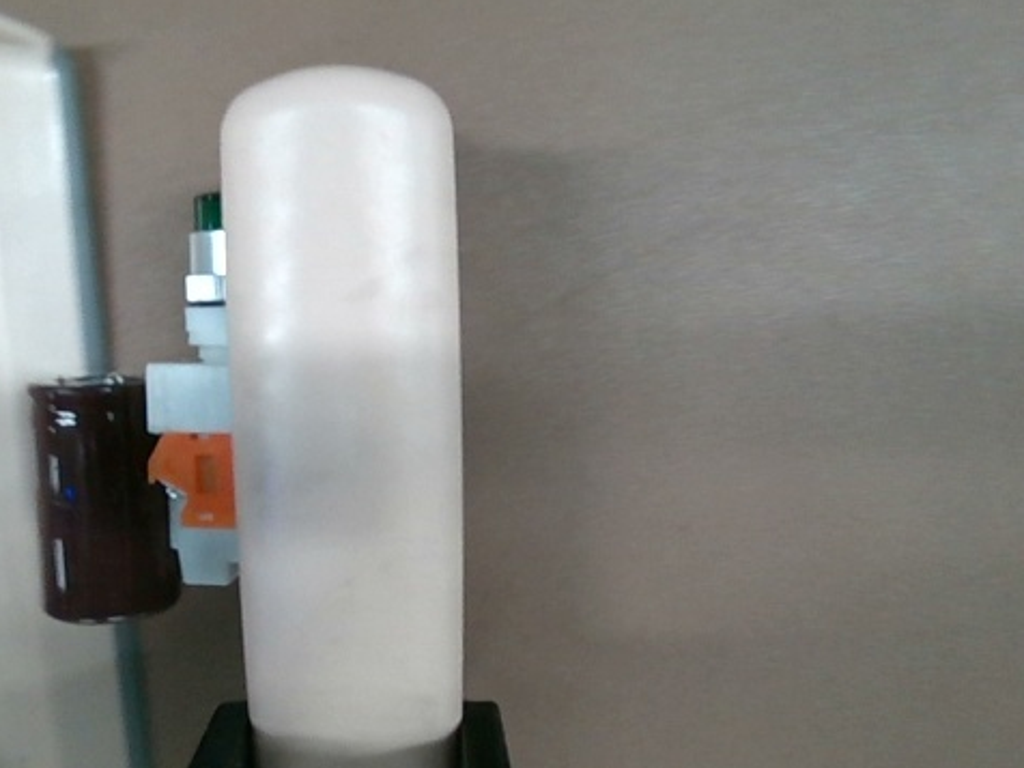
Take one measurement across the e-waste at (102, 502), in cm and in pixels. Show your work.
True size ~ 5.2 cm
Endpoints: (87, 379), (117, 619)
Size in the image = sqrt((117 - 87)**2 + (619 - 379)**2) = 242 px
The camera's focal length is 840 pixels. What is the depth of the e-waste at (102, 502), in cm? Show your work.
Depth = focal length * true size / size in the image = 840 * 5.2 / 242 = 18.0 cm
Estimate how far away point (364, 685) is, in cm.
13.4
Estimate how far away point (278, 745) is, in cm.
14.1
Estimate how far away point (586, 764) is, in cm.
20.1
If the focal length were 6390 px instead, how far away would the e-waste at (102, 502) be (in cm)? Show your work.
Depth = focal length * true size / size in the image = 6390 * 5.2 / 242 = 137.3 cm
